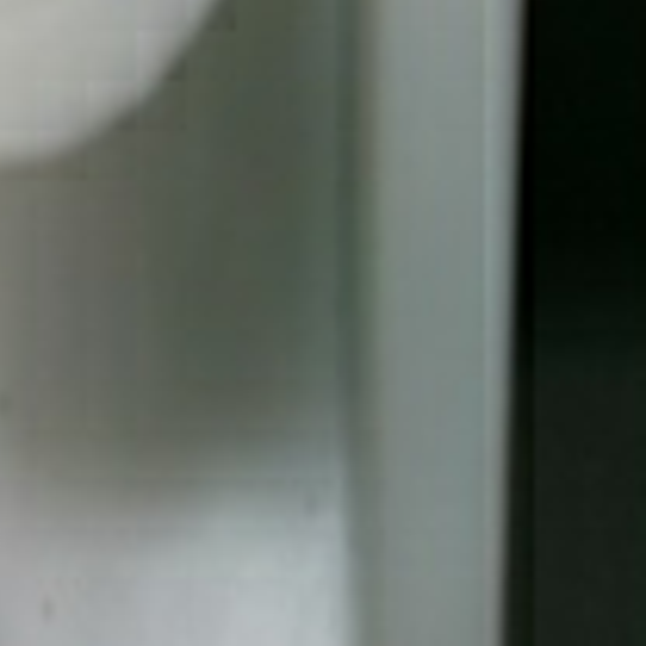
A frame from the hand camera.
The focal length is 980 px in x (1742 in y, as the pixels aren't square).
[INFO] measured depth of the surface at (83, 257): 8.3 centimetres
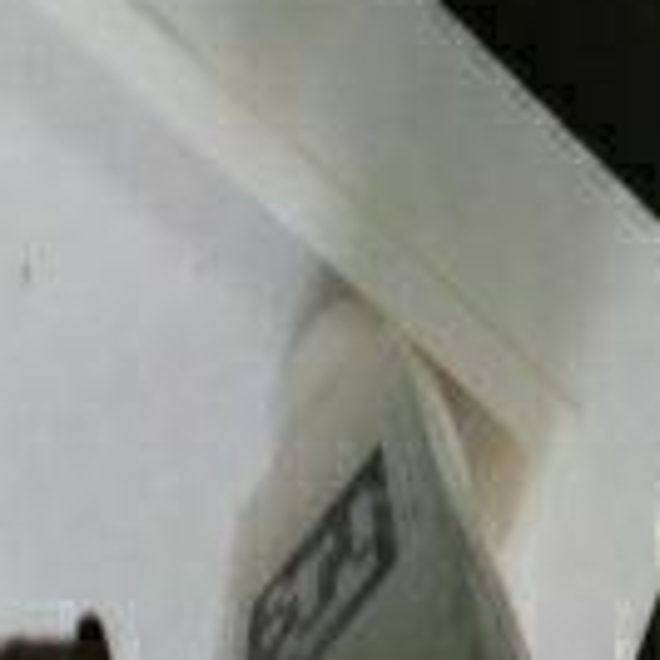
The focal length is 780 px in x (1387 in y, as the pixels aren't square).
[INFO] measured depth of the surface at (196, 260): 13.9 centimetres
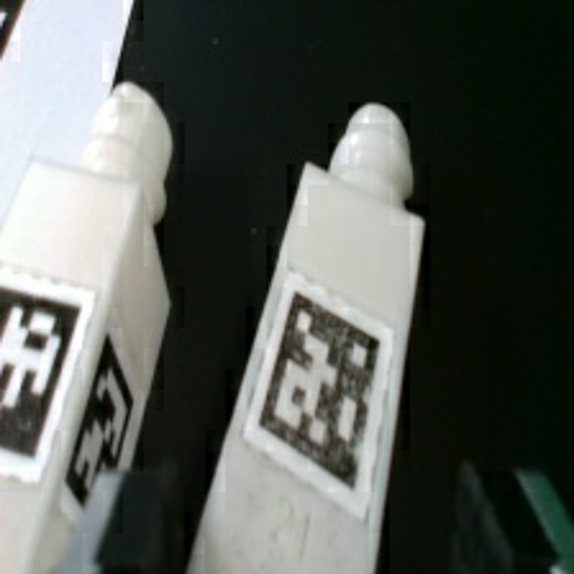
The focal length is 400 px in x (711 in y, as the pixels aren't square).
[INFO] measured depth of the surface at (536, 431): 10.9 centimetres
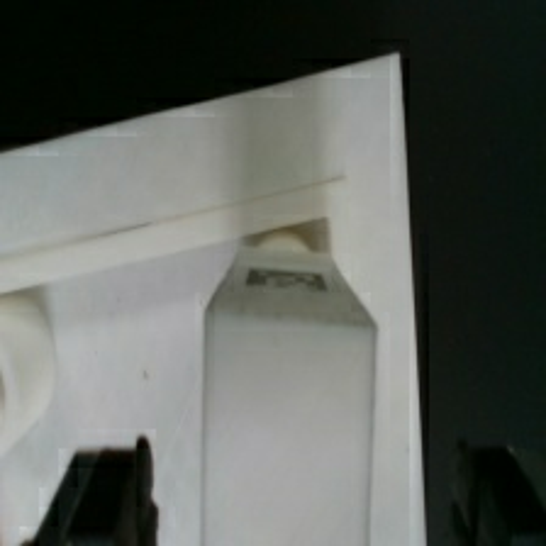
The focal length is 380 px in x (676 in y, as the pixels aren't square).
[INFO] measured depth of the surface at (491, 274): 15.8 centimetres
